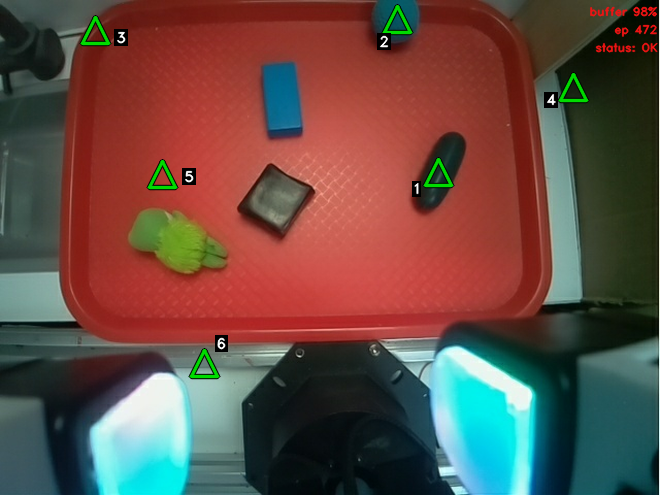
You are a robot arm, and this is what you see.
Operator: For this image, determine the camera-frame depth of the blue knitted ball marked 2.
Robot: 11 inches
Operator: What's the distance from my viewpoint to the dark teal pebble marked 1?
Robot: 11 inches
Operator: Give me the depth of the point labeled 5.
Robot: 11 inches
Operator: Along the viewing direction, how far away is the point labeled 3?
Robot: 11 inches
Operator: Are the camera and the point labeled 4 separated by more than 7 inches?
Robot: Yes
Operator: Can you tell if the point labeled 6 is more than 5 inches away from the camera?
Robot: Yes
